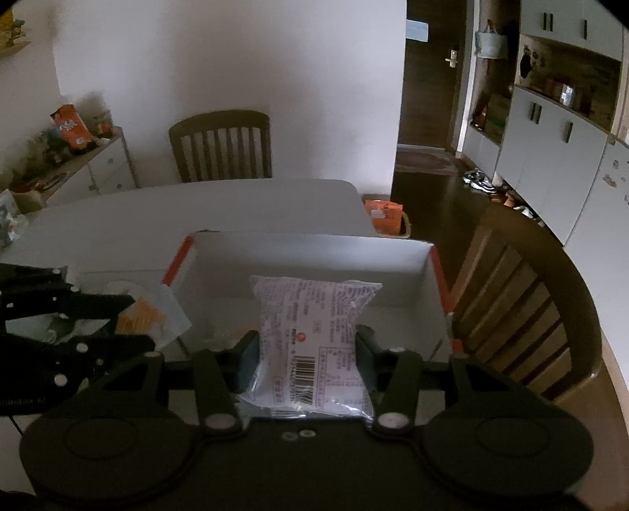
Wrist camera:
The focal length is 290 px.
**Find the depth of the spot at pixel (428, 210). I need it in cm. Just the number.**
194.6

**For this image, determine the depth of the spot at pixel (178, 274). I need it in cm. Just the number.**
29.0

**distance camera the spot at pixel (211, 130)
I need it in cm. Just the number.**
112.6

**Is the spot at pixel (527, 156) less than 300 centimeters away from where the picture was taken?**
yes

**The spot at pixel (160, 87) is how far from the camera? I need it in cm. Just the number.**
97.6

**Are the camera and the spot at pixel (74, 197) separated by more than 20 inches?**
yes

